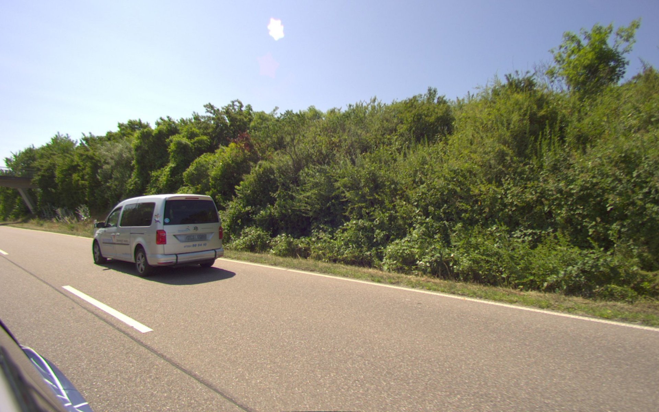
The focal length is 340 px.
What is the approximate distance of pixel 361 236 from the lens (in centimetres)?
1071

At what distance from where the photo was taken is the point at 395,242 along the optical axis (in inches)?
410

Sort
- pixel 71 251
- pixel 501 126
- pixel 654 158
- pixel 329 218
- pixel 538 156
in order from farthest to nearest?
1. pixel 71 251
2. pixel 329 218
3. pixel 501 126
4. pixel 538 156
5. pixel 654 158

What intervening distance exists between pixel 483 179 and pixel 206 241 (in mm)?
7324

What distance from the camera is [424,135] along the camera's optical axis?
14.2 m

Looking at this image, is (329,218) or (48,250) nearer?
(329,218)

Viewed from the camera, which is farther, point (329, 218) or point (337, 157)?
point (337, 157)

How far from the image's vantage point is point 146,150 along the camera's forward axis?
25.9 metres

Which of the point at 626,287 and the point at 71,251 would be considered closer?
the point at 626,287

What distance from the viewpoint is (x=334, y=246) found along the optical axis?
35.5 ft

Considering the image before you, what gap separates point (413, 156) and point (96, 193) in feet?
95.6

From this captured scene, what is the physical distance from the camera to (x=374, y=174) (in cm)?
1139

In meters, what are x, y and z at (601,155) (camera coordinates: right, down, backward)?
(6.38, -1.11, -7.89)

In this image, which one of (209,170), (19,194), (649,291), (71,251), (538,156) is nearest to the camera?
(649,291)

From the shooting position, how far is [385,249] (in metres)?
9.29

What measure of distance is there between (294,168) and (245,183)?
7.66 feet

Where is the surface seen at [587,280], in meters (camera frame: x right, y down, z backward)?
(5.00, 1.39, -6.51)

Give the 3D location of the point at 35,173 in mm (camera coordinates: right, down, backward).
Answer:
(-39933, -4202, -47410)

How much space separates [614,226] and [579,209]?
67 cm

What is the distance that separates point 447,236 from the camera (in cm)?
922

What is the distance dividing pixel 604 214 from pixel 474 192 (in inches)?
108

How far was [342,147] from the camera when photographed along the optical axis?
545 inches

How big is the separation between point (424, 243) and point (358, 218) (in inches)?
104
